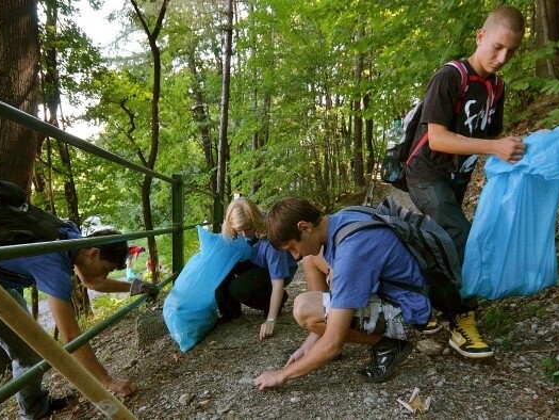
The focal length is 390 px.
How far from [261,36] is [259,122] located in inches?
81.6

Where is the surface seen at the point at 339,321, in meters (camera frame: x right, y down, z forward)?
(0.25, 0.47, 1.69)

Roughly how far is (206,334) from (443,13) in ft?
10.5

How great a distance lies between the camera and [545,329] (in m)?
2.26

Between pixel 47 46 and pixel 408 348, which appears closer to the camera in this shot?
pixel 408 348

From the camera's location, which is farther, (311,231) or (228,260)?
(228,260)

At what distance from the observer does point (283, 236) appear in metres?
1.84

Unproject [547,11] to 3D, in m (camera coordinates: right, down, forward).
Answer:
(3.44, -2.56, 5.38)

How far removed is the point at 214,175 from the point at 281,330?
36.8 ft

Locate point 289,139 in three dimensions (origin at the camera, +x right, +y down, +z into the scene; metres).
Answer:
(0.21, -1.67, 9.31)

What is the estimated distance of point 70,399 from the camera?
2330 mm

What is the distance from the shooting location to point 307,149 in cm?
921

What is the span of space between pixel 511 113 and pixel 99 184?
330 inches

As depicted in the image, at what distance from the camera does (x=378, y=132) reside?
12.1 meters

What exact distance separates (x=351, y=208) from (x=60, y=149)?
7.99 metres

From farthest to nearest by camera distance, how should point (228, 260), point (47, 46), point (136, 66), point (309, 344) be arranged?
point (136, 66) > point (47, 46) > point (228, 260) > point (309, 344)

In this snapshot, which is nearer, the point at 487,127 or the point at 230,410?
the point at 230,410

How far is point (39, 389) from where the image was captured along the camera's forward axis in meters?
2.19

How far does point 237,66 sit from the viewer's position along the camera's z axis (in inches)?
499

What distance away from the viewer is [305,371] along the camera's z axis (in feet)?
5.74

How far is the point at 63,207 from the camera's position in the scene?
836 centimetres

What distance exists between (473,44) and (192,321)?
3.52m

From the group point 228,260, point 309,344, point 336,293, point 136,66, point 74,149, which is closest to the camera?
point 336,293
